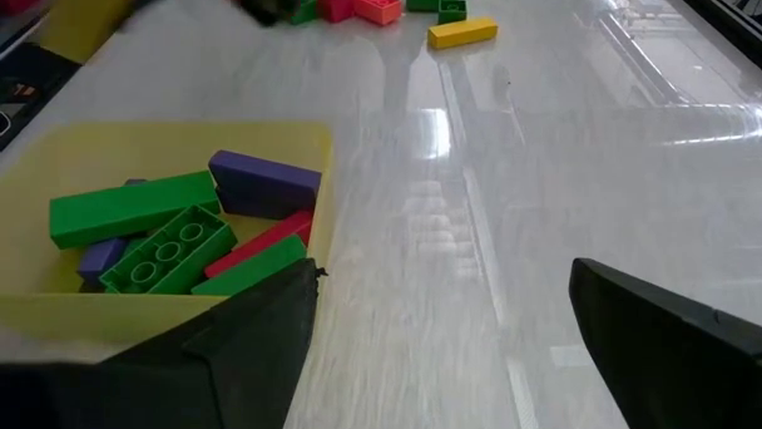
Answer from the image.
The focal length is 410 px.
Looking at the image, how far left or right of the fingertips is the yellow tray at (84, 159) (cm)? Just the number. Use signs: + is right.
-22.7

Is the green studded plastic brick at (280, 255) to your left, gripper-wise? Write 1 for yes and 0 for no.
1

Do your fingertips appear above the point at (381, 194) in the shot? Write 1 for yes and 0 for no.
0

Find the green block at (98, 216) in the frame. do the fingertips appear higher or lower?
lower

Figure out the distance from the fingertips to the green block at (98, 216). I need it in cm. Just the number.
23.8

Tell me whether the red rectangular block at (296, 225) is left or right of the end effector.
left

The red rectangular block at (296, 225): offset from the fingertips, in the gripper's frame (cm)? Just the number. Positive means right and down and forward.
(-7.7, 4.3, 14.6)

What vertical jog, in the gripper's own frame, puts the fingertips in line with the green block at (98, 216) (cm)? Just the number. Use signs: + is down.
3.3

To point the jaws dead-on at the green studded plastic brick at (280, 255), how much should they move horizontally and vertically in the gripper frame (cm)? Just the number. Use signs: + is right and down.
(-8.0, 5.1)

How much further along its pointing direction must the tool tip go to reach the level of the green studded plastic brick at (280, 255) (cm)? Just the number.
12.0

